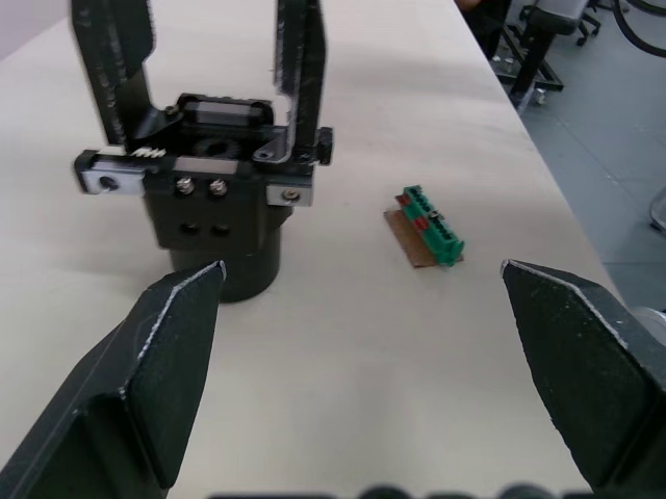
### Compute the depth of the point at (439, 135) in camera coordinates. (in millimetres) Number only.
288

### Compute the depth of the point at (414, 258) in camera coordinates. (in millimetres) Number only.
197

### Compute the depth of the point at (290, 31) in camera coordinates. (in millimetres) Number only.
108

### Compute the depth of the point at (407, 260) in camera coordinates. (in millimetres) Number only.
199

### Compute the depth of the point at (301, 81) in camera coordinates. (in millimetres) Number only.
120

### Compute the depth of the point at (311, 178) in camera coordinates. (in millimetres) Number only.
135

